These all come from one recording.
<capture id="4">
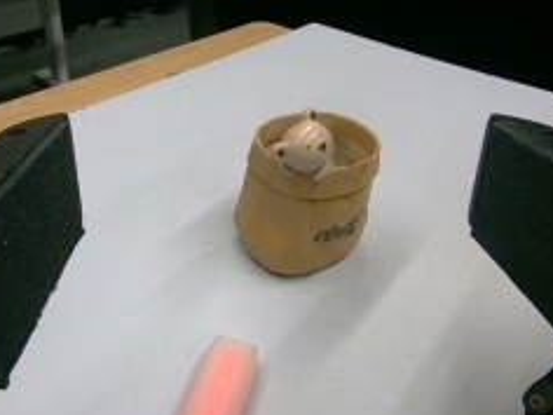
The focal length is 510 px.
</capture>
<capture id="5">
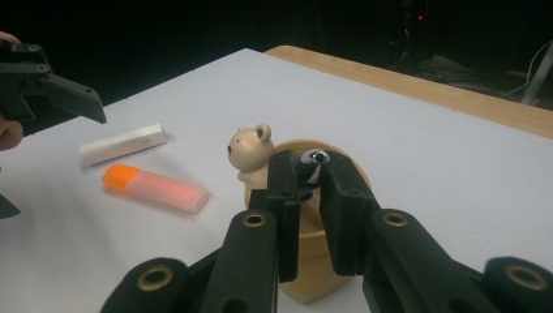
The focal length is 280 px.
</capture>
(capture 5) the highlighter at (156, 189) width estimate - 2.7 centimetres
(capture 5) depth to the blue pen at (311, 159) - 9.8 centimetres
